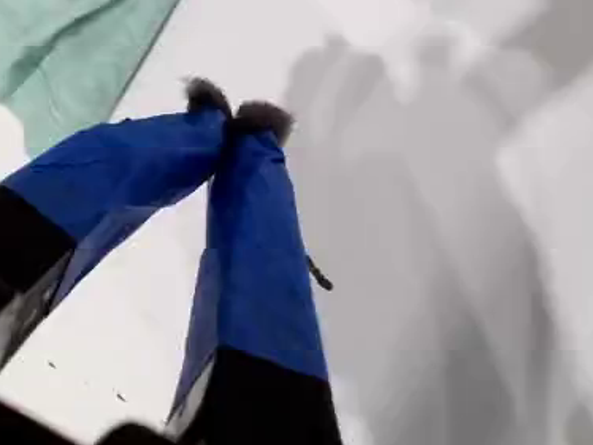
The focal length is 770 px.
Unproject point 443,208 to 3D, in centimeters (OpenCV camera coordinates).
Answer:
(4.0, -0.4, 21.9)

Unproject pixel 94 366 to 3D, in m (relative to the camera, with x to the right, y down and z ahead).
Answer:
(-0.081, 0.058, 0.309)

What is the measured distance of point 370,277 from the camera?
23.5 cm

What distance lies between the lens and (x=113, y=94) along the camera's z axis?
0.27 metres

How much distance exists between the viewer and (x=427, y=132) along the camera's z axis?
21.7 cm

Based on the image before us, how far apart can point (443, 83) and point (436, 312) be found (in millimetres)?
65

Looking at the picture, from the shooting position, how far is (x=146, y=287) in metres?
0.29

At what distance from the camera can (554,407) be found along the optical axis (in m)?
0.21

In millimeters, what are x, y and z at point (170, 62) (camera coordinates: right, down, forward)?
(-43, -54, 259)

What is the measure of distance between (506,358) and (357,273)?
0.05 meters

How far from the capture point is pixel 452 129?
0.21m

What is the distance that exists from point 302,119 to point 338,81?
17mm

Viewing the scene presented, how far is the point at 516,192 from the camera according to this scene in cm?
20.9

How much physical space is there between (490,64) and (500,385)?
87 millimetres

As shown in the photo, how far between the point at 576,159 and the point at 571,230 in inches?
0.71

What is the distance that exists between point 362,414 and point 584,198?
0.308ft

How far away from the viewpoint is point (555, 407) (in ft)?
0.70

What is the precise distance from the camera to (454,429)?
0.759 feet
